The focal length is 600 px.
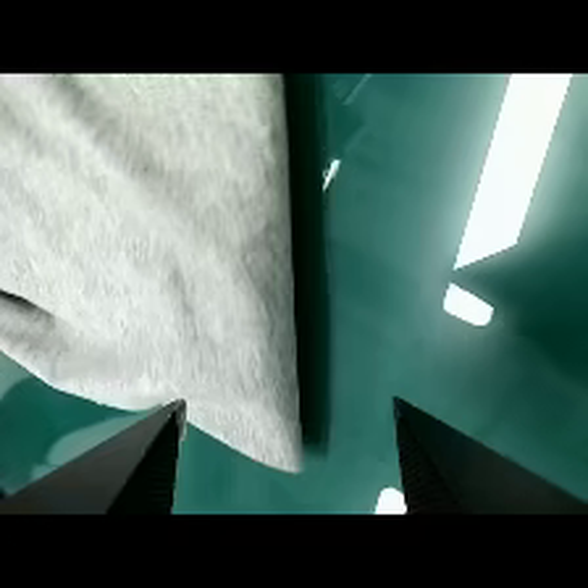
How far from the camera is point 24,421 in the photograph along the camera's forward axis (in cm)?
41.8

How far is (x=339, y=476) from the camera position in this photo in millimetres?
231

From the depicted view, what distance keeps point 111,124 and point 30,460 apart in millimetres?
286

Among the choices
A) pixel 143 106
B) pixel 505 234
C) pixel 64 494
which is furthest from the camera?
pixel 143 106

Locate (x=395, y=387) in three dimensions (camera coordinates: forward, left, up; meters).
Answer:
(0.201, -0.047, -0.020)

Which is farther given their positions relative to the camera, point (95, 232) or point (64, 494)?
point (95, 232)

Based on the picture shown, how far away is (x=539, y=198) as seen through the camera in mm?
153

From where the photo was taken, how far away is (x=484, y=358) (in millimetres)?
176

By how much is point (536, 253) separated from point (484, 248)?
1.4 cm

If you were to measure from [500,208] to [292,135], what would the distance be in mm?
72

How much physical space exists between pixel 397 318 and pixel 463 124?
6.1cm

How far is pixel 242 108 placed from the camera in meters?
0.192

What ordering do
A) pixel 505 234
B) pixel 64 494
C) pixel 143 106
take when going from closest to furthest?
pixel 64 494
pixel 505 234
pixel 143 106

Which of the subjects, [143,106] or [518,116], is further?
[143,106]

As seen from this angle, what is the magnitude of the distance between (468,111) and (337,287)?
0.226 ft

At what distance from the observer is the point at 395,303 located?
191 mm

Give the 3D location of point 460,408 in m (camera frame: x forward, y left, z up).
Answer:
(0.187, -0.064, -0.025)

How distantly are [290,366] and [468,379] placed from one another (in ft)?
0.213

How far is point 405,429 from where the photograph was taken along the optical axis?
149 millimetres

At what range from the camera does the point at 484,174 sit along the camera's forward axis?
160 mm

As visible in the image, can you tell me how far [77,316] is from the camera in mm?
301

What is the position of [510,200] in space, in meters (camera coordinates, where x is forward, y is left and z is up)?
(0.158, -0.067, 0.033)
